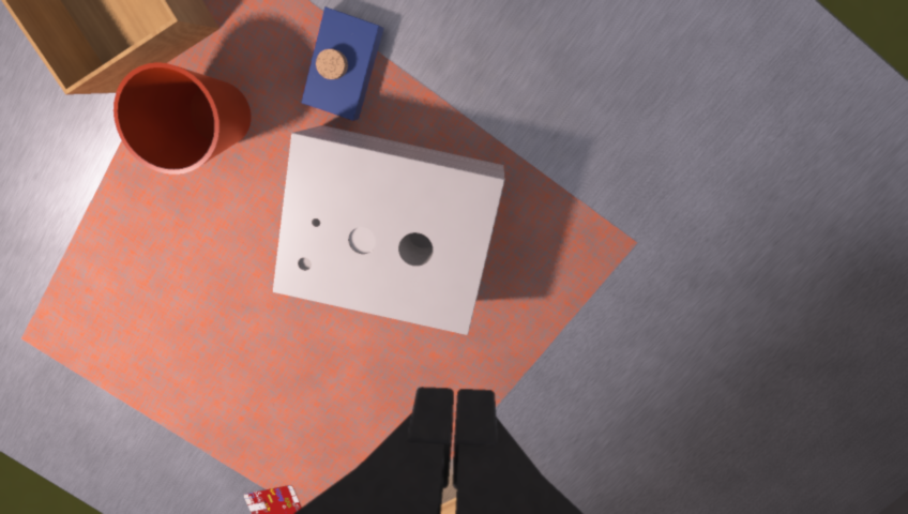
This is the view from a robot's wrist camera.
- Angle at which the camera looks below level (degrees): 73 degrees
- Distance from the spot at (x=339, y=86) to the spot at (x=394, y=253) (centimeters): 14 centimeters
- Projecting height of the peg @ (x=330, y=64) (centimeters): 1 centimeter
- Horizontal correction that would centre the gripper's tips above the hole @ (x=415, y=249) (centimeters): 6 centimeters
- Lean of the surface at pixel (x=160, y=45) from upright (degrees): 0 degrees
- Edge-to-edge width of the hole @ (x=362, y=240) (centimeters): 2 centimeters
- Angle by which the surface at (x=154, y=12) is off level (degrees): 0 degrees
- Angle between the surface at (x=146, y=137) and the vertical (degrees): 8 degrees
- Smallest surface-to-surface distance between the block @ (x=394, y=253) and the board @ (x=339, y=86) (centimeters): 1 centimeter
